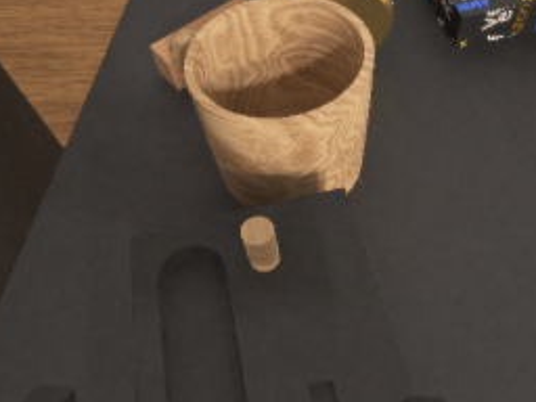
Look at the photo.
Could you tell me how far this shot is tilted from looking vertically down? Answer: Approx. 35°
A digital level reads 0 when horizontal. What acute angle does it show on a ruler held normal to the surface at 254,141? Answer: Approx. 1°
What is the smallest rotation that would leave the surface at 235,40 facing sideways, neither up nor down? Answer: Approx. 1°
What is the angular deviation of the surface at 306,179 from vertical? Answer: Approx. 2°
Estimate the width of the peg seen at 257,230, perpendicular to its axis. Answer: Approx. 1.2 cm
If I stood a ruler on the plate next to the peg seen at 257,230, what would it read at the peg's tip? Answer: Approx. 2.2 cm
